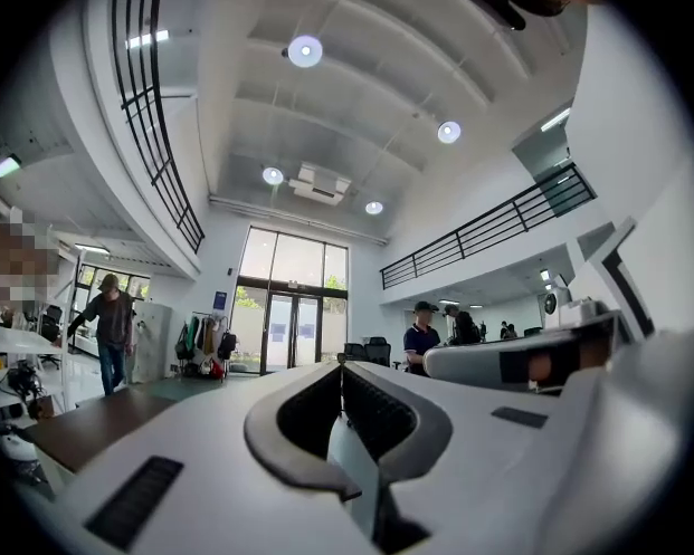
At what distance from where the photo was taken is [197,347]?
2.79 meters

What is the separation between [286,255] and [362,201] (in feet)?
10.86

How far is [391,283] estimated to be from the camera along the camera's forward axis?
225.42 inches

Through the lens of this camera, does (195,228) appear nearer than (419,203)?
Yes

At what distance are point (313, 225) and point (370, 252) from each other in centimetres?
239.5

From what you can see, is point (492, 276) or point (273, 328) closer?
point (492, 276)

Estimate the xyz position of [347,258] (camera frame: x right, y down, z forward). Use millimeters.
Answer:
(0, -691, 6085)

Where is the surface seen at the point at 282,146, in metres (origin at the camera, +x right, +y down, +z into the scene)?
(-1.760, -3.640, 3.818)

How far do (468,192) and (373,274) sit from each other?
3.92 m

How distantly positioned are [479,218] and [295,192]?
483.5 centimetres

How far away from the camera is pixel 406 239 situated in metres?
5.33

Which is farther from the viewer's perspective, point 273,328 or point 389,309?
point 389,309

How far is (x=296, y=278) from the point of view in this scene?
5110 mm

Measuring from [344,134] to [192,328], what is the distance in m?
5.90

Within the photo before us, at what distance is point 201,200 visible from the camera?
3364 mm

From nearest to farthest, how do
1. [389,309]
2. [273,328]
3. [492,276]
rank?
[492,276] < [273,328] < [389,309]

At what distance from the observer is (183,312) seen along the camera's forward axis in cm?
307.6

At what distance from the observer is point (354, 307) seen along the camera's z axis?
544.1cm

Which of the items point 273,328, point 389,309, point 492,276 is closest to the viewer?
point 492,276

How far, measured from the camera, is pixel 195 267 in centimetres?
323.8

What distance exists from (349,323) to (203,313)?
13.356 ft

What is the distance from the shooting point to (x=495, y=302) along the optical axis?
5505mm

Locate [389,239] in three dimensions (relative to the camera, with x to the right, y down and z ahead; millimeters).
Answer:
(1574, -1410, 6103)
